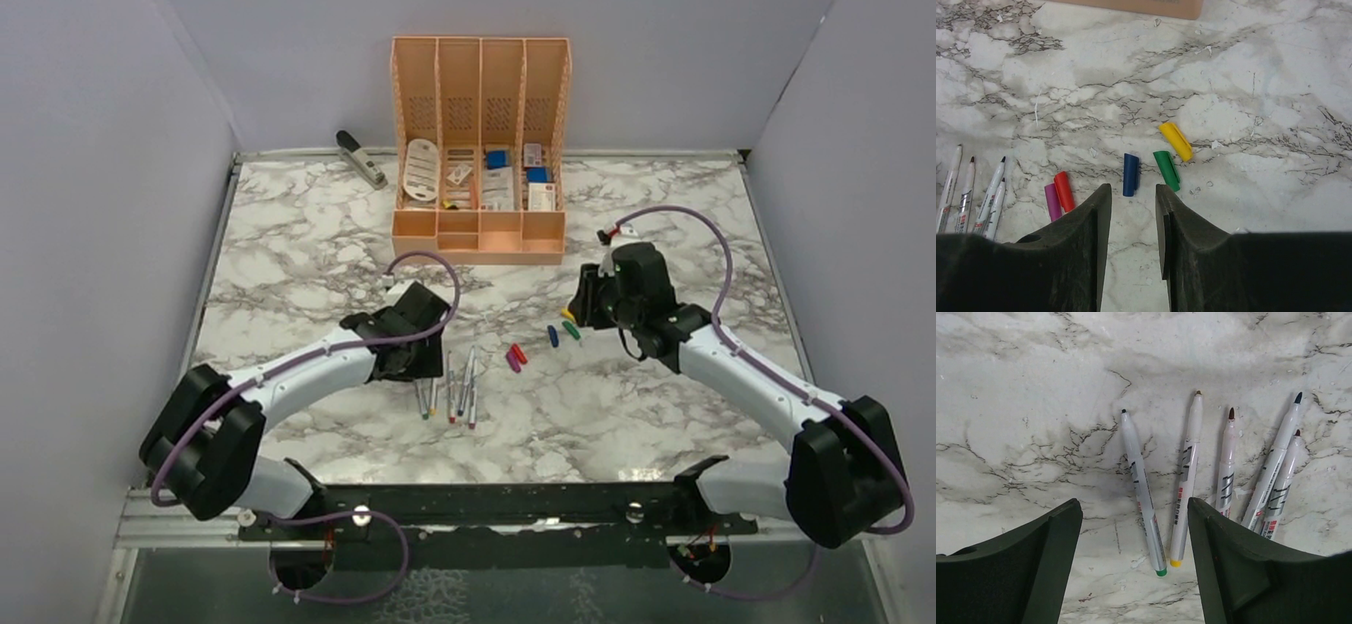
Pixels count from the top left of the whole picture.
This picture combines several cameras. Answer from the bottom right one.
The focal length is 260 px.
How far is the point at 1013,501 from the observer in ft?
0.58

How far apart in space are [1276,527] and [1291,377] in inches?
4.14

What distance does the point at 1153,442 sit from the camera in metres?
0.17

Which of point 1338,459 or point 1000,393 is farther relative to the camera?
point 1338,459

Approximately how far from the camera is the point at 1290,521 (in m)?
0.20

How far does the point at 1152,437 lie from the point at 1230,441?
0.05m

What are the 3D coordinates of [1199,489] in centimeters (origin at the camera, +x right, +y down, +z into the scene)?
(3.8, 1.3, 18.3)

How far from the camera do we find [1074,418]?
0.519 ft

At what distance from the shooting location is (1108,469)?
0.17 metres

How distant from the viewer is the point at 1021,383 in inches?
5.85

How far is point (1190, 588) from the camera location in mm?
218

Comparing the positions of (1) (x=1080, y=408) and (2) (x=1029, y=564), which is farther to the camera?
(1) (x=1080, y=408)

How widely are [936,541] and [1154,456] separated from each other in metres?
0.17

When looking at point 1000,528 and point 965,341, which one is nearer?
point 965,341

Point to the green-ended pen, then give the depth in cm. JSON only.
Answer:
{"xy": [1142, 494], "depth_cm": 17.1}

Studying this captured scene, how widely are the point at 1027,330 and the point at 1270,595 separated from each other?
16.3 cm

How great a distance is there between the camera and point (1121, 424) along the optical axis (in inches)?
6.37

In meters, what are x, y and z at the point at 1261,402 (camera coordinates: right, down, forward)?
(0.074, -0.044, 0.162)
